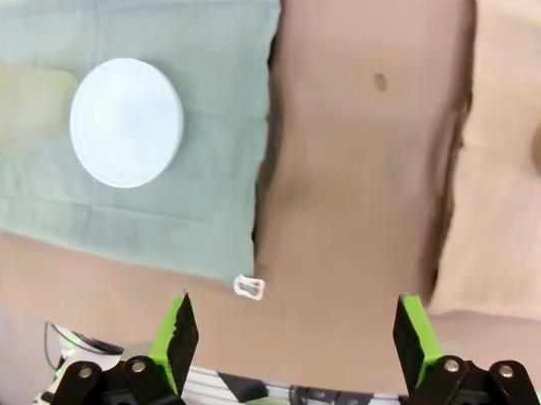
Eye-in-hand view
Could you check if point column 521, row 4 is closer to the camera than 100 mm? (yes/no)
no

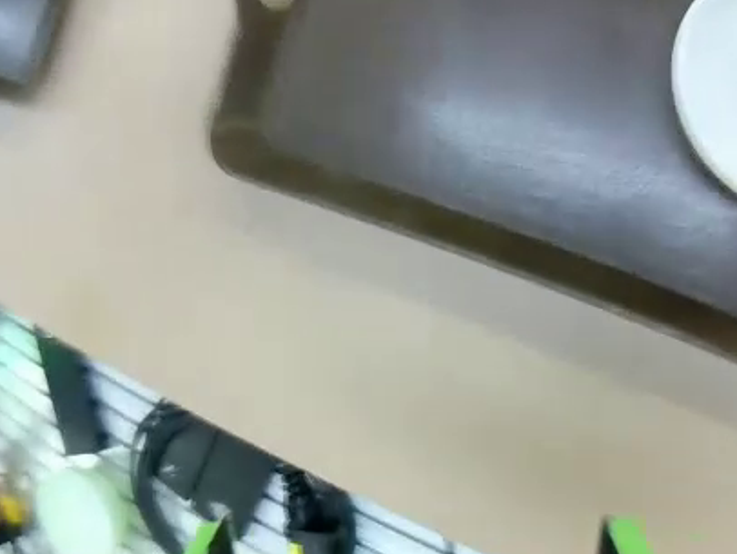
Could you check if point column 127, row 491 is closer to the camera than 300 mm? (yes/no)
no

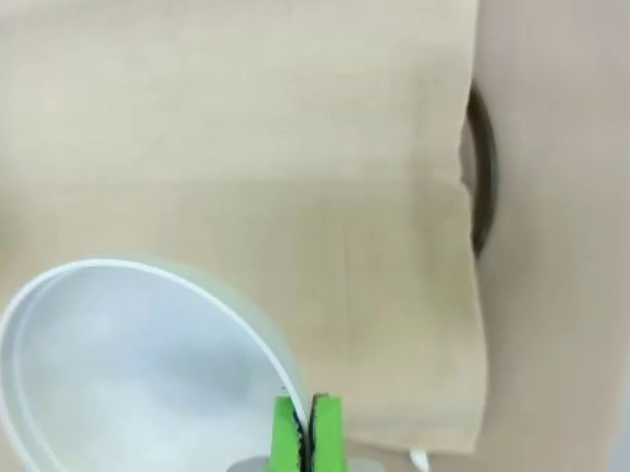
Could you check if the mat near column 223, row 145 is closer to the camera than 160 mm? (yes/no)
no

